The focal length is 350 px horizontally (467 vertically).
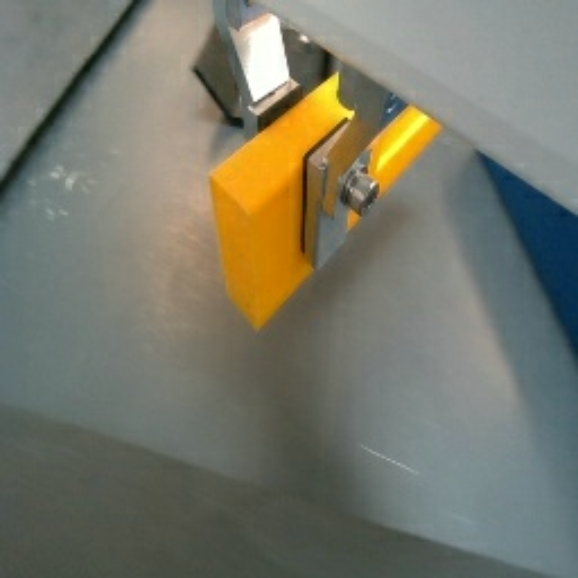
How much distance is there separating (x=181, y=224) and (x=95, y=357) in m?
0.086

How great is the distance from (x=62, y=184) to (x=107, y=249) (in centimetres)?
6.9

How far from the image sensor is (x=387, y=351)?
0.661 feet

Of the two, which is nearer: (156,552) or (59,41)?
(156,552)

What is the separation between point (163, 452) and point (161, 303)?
7.0cm

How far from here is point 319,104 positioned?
0.142 m

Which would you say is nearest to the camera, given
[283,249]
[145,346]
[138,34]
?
[283,249]

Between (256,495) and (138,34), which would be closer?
(256,495)

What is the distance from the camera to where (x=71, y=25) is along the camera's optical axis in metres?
0.318

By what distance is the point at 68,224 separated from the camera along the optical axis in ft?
0.804

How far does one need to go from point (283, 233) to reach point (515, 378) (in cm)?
15.1

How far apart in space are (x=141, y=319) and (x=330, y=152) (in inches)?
5.64

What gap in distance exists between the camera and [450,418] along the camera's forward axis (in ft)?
0.603

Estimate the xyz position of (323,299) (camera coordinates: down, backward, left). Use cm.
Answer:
(0.5, -21.7, -2.6)

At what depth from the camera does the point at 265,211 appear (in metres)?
0.124

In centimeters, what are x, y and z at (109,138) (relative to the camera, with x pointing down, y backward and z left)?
(-9.3, -28.8, 14.2)

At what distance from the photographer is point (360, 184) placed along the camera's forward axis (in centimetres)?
12.2

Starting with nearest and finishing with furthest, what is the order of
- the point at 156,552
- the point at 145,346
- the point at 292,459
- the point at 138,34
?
1. the point at 156,552
2. the point at 292,459
3. the point at 145,346
4. the point at 138,34

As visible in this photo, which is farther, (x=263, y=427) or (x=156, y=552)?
(x=263, y=427)

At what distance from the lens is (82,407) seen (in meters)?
0.187

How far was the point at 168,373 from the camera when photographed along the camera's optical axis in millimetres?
195

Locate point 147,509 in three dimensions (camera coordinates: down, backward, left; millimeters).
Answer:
(64, -134, 52)

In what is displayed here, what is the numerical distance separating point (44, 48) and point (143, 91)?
81mm
